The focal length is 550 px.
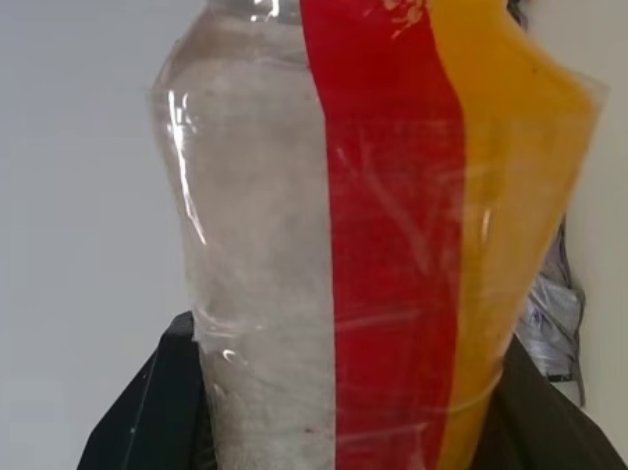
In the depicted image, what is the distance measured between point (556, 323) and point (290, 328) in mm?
420

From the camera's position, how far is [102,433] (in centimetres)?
6.0

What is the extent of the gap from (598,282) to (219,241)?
40.7 centimetres

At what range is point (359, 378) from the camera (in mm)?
62

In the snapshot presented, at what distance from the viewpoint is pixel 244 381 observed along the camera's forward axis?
0.06 metres

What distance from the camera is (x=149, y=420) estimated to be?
2.40 inches

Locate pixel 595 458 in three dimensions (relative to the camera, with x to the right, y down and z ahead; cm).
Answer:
(3.2, 2.5, 6.2)

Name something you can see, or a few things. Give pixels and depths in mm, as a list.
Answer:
- red label strip [380,282]: 60 mm

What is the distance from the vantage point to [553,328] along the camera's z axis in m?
0.43

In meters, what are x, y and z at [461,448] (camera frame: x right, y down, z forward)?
(0.018, 0.026, 0.066)

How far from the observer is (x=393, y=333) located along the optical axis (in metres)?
0.06

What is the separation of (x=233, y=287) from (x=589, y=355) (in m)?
0.43

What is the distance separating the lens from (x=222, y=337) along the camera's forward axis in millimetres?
64

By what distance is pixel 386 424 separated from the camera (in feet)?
0.21
